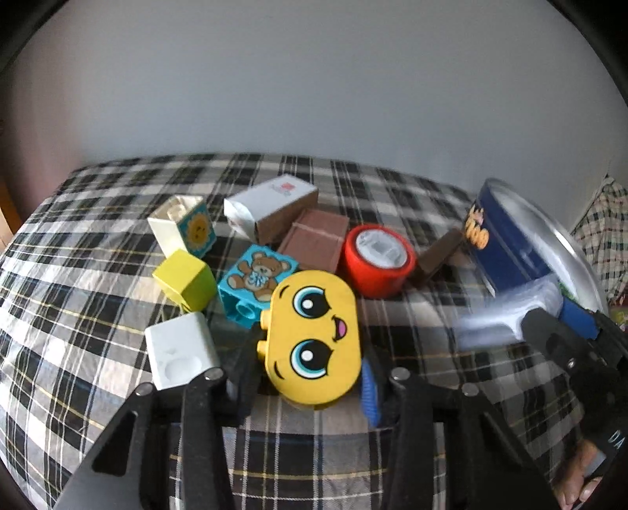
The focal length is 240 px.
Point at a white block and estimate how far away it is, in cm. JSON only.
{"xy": [179, 355], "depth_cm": 9.9}
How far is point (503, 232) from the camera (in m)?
0.166
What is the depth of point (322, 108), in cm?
28.1
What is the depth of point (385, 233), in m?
0.184
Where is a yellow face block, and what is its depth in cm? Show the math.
Pixel: (314, 337)
Edges: (259, 341), (359, 334)
Apparent size = sqrt((359 - 259)^2 + (341 - 334)^2) = 100 px
Actual size ≈ 4.4 cm
Distance from the camera = focal length * actual size / apparent size = 240 * 4.4 / 100 = 10.6 cm
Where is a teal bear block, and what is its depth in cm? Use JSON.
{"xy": [255, 283], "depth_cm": 12.6}
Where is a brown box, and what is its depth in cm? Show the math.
Pixel: (316, 239)
Edges: (288, 232), (341, 247)
Apparent size = sqrt((341 - 288)^2 + (247 - 232)^2) = 55 px
Actual size ≈ 4.1 cm
Distance from the camera = focal length * actual size / apparent size = 240 * 4.1 / 55 = 17.9 cm
